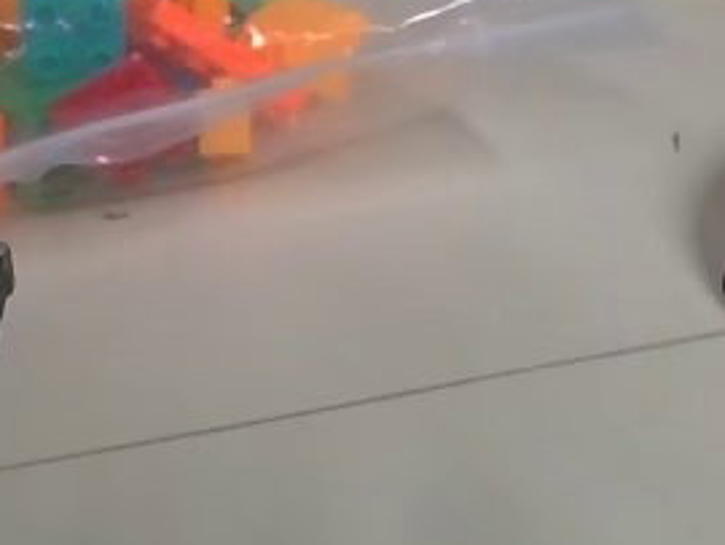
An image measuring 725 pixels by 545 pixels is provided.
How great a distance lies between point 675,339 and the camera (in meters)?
0.29

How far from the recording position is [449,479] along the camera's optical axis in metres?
0.24

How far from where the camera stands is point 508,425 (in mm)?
256

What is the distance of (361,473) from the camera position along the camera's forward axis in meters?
0.24

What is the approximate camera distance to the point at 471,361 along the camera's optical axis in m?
0.28

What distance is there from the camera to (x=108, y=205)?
0.31m

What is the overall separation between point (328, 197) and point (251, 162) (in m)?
0.03

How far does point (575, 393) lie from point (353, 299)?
0.206 feet

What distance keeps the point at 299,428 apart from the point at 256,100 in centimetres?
10.6

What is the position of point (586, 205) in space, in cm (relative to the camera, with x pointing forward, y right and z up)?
(33.8, 7.0, 2.1)

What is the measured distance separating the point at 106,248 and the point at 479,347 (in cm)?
10.5

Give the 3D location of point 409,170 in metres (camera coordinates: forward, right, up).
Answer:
(0.342, 0.015, 0.033)

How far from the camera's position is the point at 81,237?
0.29 meters

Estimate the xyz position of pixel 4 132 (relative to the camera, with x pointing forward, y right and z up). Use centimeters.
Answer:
(28.8, -10.0, 3.9)

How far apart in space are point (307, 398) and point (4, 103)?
0.12m

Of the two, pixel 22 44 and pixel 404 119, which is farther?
pixel 404 119

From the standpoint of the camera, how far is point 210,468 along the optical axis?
9.30 inches

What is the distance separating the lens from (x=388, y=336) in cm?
27.9

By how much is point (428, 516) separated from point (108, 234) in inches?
4.94

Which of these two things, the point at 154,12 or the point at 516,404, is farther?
the point at 154,12

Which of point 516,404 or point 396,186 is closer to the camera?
point 516,404
